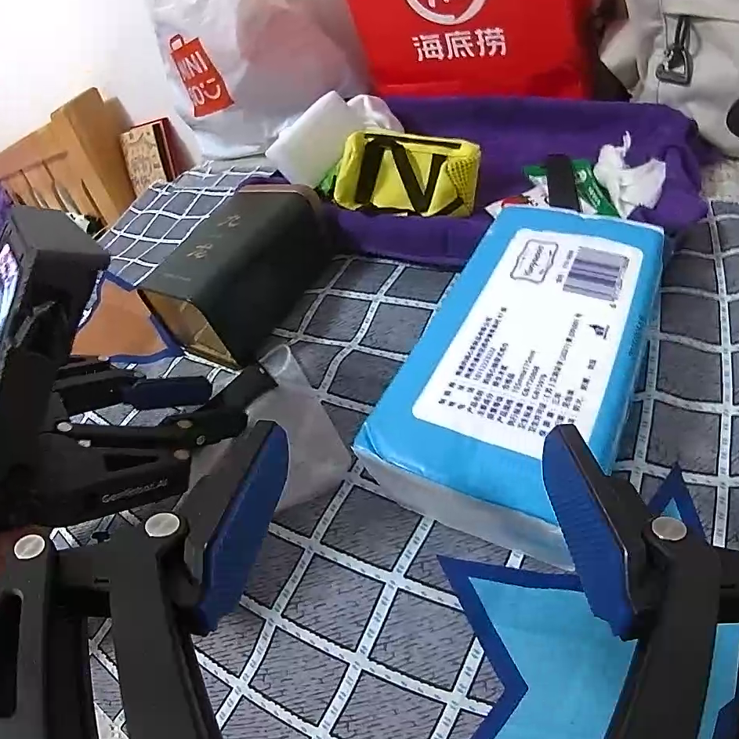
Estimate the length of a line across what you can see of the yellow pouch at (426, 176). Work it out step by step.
True size ~ 10.1 cm
Edges: (339, 167), (476, 182)
Apparent size = sqrt((476 - 339)**2 + (182 - 167)**2) = 138 px
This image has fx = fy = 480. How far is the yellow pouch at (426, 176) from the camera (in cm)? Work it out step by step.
Distance = focal length * true size / apparent size = 480 * 10.1 / 138 = 35.1 cm
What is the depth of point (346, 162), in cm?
34.1
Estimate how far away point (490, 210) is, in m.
0.34
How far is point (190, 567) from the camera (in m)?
0.07
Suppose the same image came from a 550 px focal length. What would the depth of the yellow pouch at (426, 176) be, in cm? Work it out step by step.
Distance = focal length * true size / apparent size = 550 * 10.1 / 138 = 40.3 cm
